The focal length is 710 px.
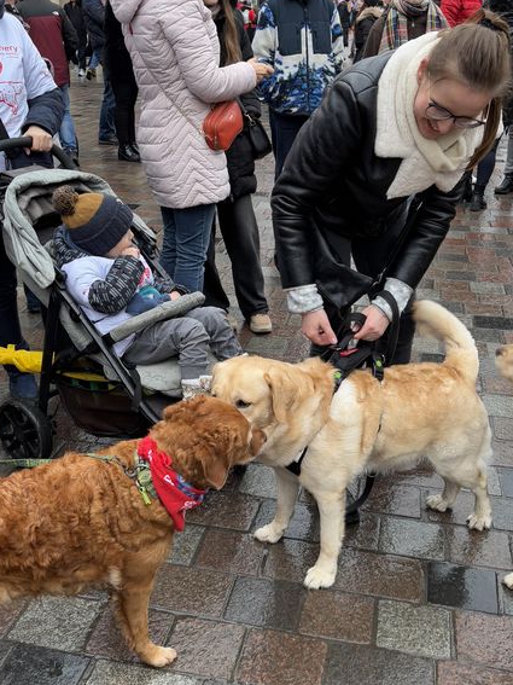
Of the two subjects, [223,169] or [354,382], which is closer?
[354,382]

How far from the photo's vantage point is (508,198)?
1039 centimetres

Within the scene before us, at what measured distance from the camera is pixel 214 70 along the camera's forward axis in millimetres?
4454

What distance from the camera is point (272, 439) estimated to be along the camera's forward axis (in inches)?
118

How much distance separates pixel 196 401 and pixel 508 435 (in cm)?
268

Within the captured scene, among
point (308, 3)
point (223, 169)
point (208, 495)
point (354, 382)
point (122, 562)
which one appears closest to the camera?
point (122, 562)

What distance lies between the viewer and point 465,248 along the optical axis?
8.16 meters

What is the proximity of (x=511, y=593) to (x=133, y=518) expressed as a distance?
71.7 inches

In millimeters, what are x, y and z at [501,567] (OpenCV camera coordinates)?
(1177, 1080, 3382)

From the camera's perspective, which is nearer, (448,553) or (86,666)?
(86,666)

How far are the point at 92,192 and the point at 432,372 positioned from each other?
2.10 meters

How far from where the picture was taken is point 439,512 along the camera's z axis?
149 inches

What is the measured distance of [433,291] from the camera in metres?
6.87

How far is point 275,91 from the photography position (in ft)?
22.0

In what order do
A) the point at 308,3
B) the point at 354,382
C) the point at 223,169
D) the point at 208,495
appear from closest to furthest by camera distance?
1. the point at 354,382
2. the point at 208,495
3. the point at 223,169
4. the point at 308,3

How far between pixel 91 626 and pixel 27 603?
1.07 ft

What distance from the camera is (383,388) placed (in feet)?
10.8

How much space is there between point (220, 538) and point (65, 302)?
141cm

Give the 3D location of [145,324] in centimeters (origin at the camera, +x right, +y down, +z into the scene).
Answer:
(-53, -8, 338)

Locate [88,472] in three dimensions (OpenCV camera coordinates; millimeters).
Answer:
(-596, 464, 2485)

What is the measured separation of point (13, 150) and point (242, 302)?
2.24 meters

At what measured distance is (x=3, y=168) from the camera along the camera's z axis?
172 inches

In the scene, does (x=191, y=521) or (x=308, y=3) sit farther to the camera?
(x=308, y=3)
